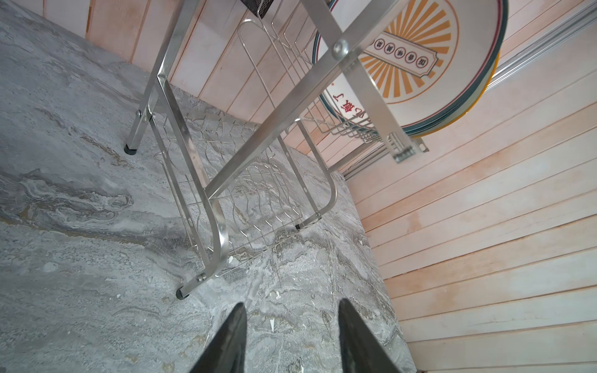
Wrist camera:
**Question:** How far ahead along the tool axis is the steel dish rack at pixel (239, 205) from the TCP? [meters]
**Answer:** 0.316 m

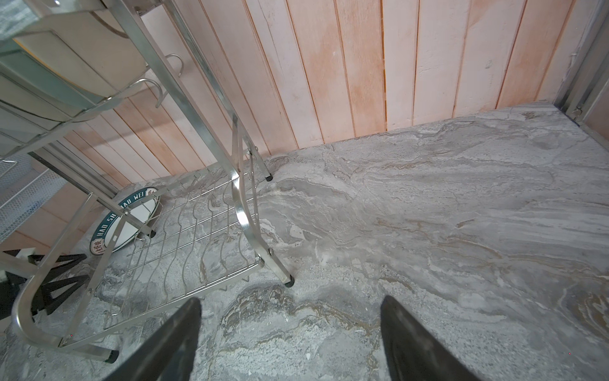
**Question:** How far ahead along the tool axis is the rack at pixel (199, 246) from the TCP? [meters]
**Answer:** 0.280 m

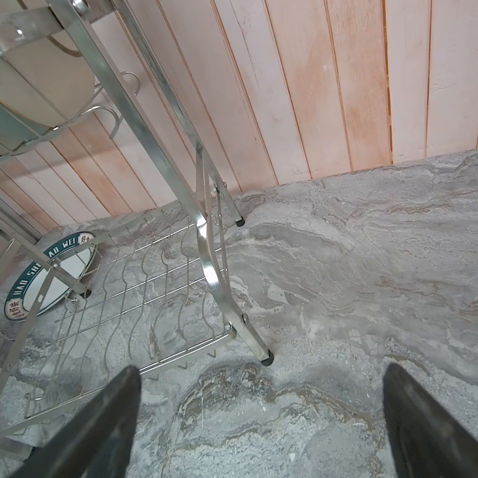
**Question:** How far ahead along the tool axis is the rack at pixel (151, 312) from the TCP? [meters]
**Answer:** 0.280 m

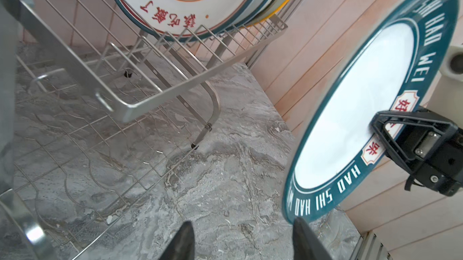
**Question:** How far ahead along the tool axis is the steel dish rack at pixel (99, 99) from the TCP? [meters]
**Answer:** 0.028 m

